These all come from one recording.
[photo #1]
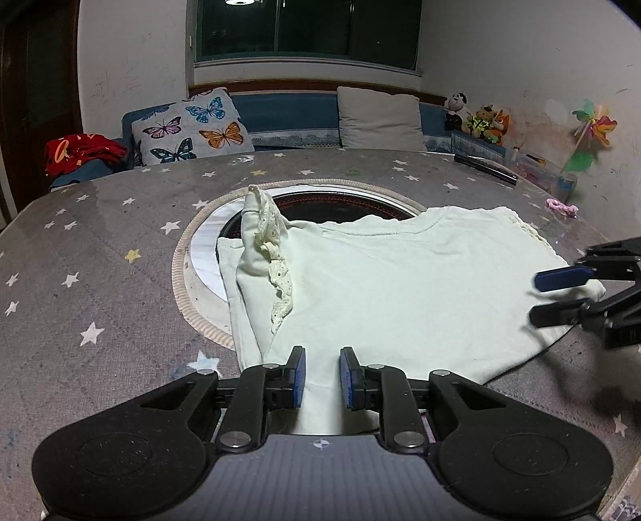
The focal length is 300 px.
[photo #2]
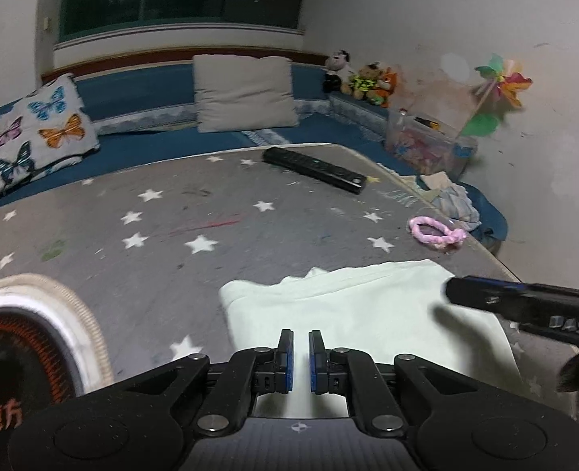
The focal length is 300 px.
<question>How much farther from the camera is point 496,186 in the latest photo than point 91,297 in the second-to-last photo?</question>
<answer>39.5 inches</answer>
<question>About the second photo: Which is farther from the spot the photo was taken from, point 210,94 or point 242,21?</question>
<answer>point 242,21</answer>
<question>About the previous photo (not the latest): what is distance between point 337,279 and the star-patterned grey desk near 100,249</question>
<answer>10.6 inches</answer>
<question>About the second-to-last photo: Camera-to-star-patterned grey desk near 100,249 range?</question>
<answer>10.6 inches</answer>
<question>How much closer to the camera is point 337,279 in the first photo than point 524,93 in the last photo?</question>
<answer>28.0 inches</answer>
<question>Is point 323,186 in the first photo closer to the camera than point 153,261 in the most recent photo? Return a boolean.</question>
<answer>false</answer>
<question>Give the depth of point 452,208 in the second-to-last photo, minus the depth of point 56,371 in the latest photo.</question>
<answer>7.7 inches</answer>
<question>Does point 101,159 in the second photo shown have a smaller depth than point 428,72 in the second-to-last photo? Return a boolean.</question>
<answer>true</answer>
